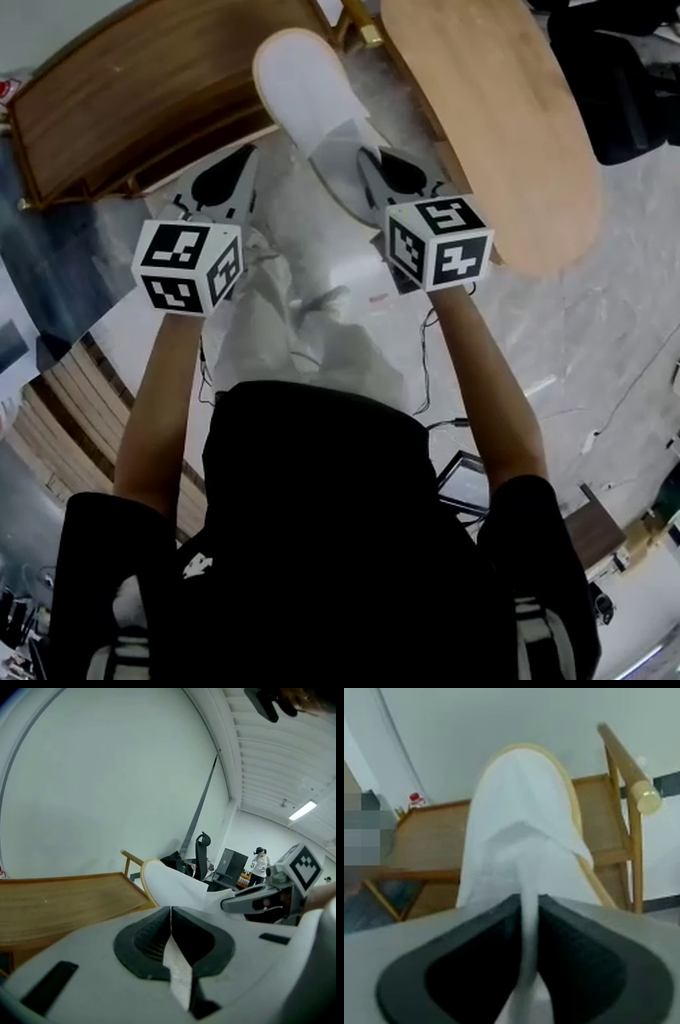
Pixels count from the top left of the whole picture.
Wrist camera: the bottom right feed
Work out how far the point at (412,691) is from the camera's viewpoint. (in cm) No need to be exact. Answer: 62 cm.
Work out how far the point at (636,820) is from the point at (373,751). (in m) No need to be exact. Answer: 0.78 m.
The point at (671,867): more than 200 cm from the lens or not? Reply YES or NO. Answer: NO.
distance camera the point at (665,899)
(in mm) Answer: 868 mm.
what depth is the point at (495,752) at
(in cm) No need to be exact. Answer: 73 cm.
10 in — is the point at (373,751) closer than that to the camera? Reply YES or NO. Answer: NO.
